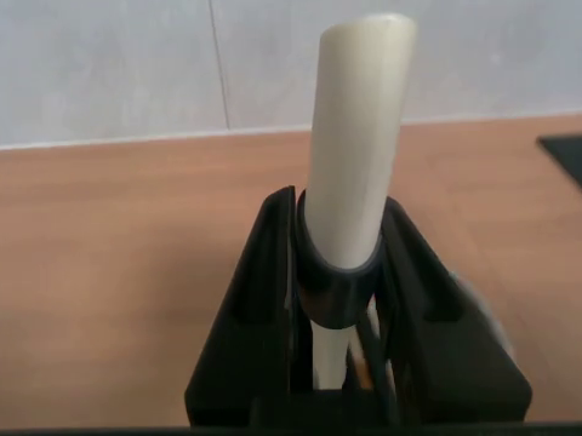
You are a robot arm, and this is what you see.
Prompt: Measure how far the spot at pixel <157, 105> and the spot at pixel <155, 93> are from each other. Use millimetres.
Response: 21 millimetres.

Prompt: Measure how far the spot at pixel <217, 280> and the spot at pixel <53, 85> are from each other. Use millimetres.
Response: 408 millimetres.

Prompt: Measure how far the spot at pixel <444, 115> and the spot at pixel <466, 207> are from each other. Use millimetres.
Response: 225 millimetres.

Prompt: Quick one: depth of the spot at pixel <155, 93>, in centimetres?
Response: 61.5 centimetres.

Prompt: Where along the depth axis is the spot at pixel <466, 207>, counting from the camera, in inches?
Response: 20.4 inches.

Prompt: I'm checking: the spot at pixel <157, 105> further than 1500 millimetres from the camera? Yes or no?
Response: No.

